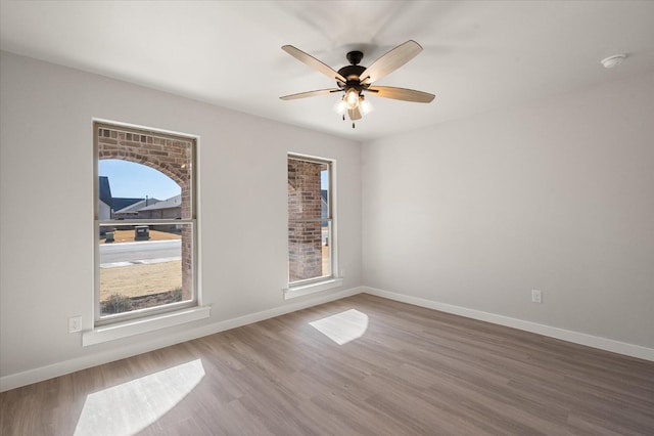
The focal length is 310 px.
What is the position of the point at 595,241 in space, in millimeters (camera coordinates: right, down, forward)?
(2598, 223, 2998)

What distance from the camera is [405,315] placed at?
394 centimetres

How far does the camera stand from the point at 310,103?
339 cm

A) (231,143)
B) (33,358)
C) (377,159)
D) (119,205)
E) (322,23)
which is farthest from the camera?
(377,159)

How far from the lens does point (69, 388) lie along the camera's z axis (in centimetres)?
233

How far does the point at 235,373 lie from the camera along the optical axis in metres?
2.55

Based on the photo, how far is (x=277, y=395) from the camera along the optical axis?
88.0 inches

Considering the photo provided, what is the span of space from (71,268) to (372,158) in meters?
4.00

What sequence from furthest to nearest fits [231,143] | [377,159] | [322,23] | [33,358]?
[377,159] → [231,143] → [33,358] → [322,23]

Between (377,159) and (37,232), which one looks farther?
(377,159)

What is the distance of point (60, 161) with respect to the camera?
2.53 meters

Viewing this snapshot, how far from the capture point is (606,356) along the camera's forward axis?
9.14ft

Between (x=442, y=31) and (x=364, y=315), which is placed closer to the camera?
(x=442, y=31)

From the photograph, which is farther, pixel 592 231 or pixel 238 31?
pixel 592 231

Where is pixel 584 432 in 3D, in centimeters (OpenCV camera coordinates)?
(153, 127, 184)

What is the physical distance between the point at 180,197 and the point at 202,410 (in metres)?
2.11

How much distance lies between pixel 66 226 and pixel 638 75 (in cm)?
511

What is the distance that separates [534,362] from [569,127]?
2.30 m

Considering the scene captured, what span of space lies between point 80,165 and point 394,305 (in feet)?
12.8

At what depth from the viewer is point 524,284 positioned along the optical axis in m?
3.44

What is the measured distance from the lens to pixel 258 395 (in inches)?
88.0

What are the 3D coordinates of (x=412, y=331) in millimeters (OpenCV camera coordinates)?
(943, 1248, 3422)

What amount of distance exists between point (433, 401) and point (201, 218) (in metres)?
2.71
